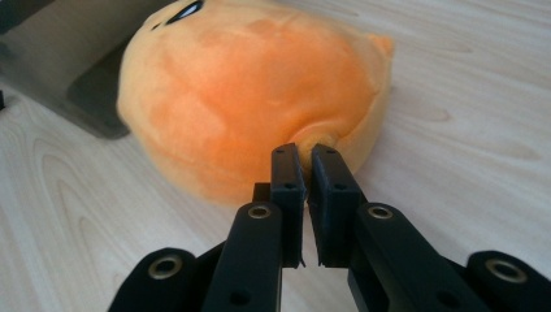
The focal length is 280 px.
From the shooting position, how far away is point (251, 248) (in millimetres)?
61

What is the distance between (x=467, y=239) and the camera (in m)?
0.150

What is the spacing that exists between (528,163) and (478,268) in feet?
0.498

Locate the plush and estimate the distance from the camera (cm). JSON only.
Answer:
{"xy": [260, 98], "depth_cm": 12.5}

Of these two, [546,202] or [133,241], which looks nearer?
[546,202]

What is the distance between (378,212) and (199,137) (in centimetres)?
8.8

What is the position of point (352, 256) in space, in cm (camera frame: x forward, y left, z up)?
(8.0, -2.2, -2.9)

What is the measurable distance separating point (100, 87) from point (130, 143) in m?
0.091

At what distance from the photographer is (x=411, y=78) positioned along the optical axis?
0.687 feet

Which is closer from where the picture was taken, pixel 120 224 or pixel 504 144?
pixel 504 144

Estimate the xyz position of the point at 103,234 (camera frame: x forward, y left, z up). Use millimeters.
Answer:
(199, 122, -56)

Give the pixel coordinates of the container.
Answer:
(52,52)

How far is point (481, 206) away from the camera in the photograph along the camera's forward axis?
0.157 metres

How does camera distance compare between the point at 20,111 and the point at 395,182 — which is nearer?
the point at 395,182

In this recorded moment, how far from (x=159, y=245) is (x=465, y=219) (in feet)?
0.612

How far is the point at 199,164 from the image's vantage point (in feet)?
0.450

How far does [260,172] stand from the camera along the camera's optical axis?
0.436ft

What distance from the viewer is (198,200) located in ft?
0.644

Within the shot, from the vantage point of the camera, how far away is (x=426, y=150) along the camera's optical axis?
180mm
